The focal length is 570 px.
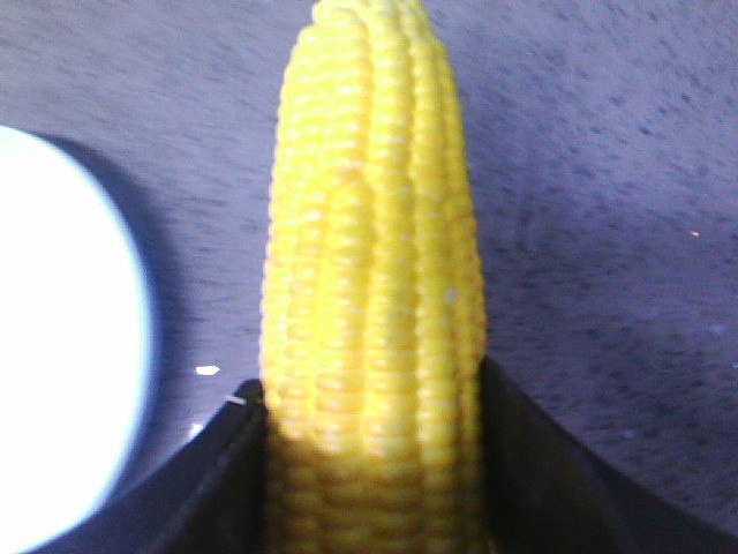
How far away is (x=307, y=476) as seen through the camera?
9.4cm

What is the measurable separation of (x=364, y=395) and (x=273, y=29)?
0.611 ft

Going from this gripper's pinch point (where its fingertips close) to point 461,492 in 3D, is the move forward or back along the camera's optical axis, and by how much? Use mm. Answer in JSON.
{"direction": "back", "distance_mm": 21}

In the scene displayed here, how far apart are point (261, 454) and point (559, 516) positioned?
5.2 centimetres

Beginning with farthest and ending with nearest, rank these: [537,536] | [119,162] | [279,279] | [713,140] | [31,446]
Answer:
1. [119,162]
2. [31,446]
3. [713,140]
4. [279,279]
5. [537,536]

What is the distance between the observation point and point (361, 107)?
10.8 centimetres

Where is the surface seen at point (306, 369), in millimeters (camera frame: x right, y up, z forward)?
(-10, -18, 97)

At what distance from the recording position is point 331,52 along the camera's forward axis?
114 millimetres

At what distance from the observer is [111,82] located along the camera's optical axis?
0.245 metres

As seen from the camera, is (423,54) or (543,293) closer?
(423,54)

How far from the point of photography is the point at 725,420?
0.172 m

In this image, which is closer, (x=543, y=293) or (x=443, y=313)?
(x=443, y=313)

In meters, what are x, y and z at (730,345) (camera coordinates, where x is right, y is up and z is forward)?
(0.112, -0.025, 0.176)

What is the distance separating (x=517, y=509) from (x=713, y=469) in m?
0.115

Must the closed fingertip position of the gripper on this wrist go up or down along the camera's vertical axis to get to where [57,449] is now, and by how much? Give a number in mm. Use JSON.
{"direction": "down", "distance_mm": 36}

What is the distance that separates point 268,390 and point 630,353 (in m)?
0.128

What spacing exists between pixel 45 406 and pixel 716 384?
23.1 cm

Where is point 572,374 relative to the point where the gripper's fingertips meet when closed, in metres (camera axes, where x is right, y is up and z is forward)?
(0.064, -0.004, 0.067)

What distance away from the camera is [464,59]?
0.213 metres

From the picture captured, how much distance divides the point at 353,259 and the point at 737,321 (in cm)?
14.2

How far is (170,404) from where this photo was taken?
8.34 inches

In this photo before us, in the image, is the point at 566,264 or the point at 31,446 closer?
the point at 566,264

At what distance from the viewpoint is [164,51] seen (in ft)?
0.796

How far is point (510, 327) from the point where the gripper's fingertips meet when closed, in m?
0.088

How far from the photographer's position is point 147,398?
0.689ft

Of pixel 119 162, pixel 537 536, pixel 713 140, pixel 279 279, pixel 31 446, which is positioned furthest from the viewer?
pixel 119 162

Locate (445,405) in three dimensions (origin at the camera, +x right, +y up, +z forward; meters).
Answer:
(0.014, -0.024, 0.096)
